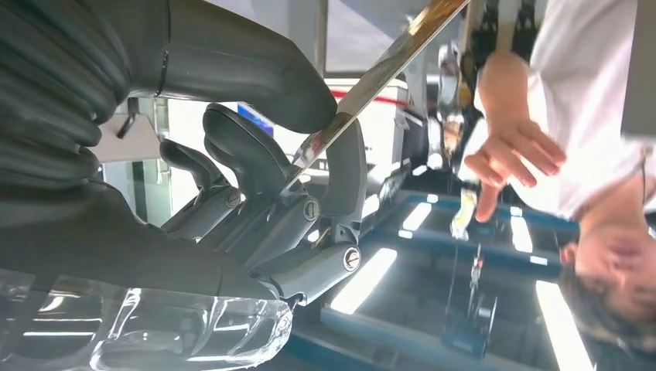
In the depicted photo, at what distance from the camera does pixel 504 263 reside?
3.993 m

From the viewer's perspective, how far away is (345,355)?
8.198 feet

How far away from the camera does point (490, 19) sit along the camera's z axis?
6.033 ft

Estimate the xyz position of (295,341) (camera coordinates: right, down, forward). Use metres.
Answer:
(-0.258, 1.214, 2.660)

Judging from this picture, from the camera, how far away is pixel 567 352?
2328 millimetres

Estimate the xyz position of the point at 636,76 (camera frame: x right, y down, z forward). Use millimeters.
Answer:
(228, -84, 244)

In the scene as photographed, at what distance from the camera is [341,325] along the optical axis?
2.724m

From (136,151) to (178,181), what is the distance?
216.8 centimetres

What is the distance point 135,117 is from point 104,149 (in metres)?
0.174

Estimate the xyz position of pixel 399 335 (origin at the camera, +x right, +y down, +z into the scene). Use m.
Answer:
(0.539, 1.085, 2.478)

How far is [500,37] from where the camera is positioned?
72.16 inches

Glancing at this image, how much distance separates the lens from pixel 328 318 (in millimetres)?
2774

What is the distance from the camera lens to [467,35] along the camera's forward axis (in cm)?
189.6

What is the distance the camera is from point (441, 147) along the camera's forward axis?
6.937ft
